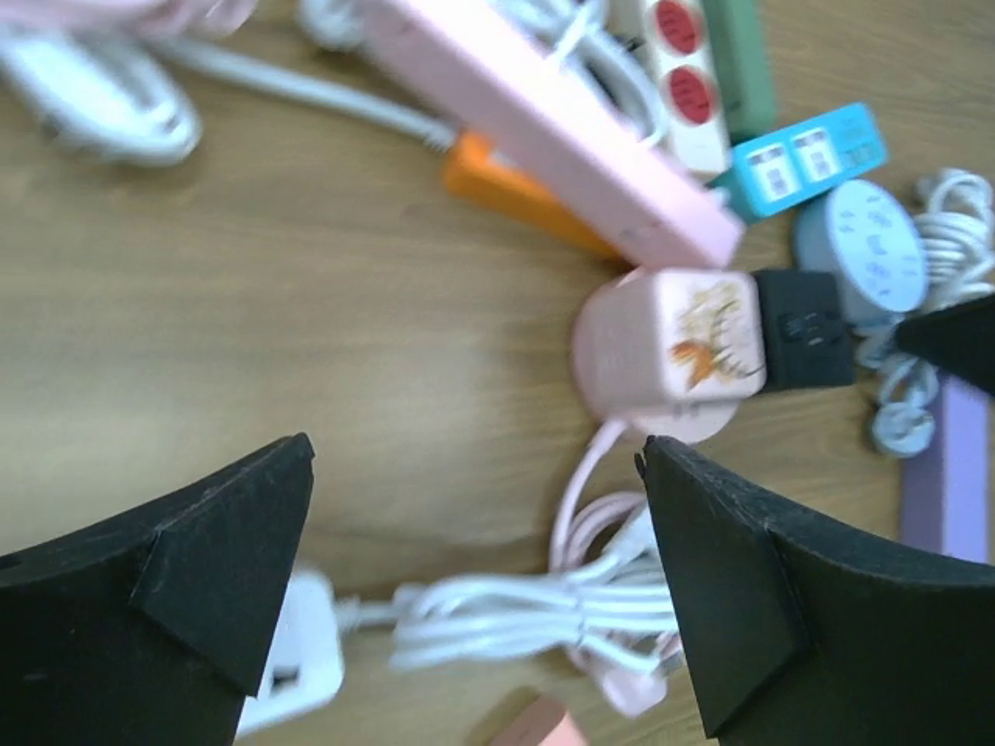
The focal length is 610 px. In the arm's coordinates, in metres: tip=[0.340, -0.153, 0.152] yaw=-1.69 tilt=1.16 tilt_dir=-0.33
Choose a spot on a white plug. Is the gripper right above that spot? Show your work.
White plug: pixel (302, 679)
Going straight down, the gripper lands at: (355, 479)
Error right in the picture: about -0.023 m
Error up in the picture: about -0.076 m
Picture right, in the arm's axes = (cos(yaw), sin(yaw)) = (cos(-1.69), sin(-1.69)) = (-0.119, -0.993)
Picture up, in the arm's axes = (-sin(yaw), cos(yaw)) = (0.993, -0.119)
Move = error right * picture right + error up * picture up = -0.023 * (-0.119, -0.993) + (-0.076) * (0.993, -0.119) = (-0.073, 0.032) m
New position = tip + move = (0.340, -0.153) + (-0.073, 0.032) = (0.267, -0.121) m
Length of the move = sqrt((-0.073)^2 + 0.032^2) = 0.080 m
Lined up (within 0.02 m)? 0.080 >= 0.02, so no
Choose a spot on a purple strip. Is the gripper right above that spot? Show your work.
Purple strip: pixel (944, 482)
Going straight down, the gripper lands at: (355, 479)
Error right in the picture: about 0.399 m
Error up in the picture: about 0.002 m
Picture right, in the arm's axes = (cos(yaw), sin(yaw)) = (cos(-1.69), sin(-1.69)) = (-0.119, -0.993)
Picture up, in the arm's axes = (-sin(yaw), cos(yaw)) = (0.993, -0.119)
Move = error right * picture right + error up * picture up = 0.399 * (-0.119, -0.993) + 0.002 * (0.993, -0.119) = (-0.045, -0.396) m
New position = tip + move = (0.340, -0.153) + (-0.045, -0.396) = (0.295, -0.549) m
Length of the move = sqrt((-0.045)^2 + (-0.396)^2) = 0.399 m
Lined up (within 0.02 m)? 0.399 >= 0.02, so no
